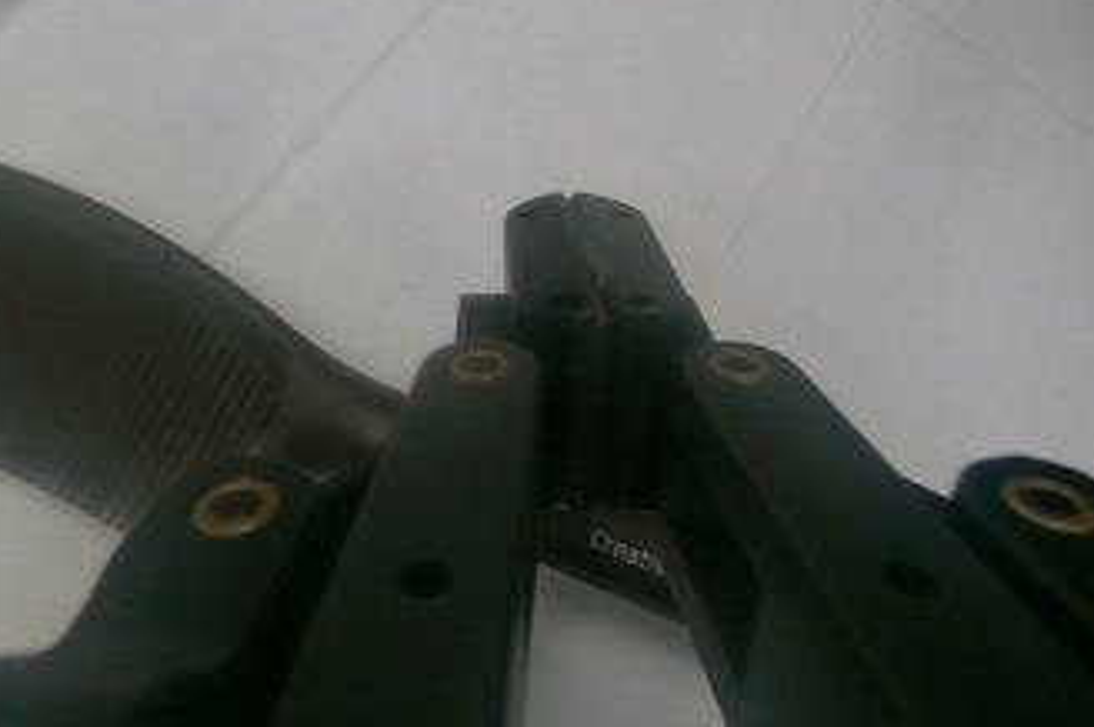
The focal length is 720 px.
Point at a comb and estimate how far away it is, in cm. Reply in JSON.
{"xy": [65, 328], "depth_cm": 13.6}
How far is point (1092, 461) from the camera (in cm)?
17.3
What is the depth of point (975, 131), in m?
0.193
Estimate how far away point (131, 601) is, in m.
0.053
